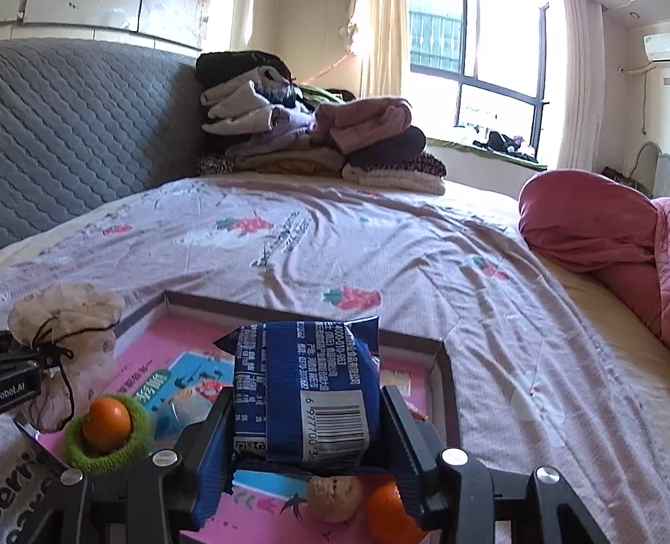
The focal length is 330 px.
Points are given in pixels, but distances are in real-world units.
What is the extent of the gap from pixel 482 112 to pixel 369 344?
3.632 metres

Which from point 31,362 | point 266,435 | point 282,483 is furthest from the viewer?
point 282,483

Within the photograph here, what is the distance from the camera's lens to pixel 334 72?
2.363 m

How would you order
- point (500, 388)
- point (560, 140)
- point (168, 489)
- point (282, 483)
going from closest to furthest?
point (168, 489) < point (282, 483) < point (500, 388) < point (560, 140)

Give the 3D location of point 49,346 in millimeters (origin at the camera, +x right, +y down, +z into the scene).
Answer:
(-168, 39, 136)

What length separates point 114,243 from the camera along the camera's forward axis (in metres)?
0.497

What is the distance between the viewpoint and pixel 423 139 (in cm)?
111.9

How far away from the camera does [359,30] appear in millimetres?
2145

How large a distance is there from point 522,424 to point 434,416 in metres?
0.086

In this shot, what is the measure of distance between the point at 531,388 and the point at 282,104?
1.381 m

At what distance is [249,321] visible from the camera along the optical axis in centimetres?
32.5

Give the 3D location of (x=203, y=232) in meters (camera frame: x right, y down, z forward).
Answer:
(-0.236, -0.076, 0.561)

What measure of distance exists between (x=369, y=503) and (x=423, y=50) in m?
3.715

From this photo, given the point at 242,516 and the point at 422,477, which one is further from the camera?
the point at 242,516

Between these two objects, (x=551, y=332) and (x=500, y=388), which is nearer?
(x=500, y=388)

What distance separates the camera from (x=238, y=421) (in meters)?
0.092

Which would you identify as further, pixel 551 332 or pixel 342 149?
pixel 342 149

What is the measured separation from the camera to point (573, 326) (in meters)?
0.360

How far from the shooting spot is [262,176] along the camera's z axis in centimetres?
114.7

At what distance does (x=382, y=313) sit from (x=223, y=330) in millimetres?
184

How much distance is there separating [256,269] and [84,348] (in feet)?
1.016

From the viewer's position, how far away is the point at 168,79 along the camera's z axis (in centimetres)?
103.5

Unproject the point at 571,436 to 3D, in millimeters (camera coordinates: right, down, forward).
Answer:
(220, 139, 214)
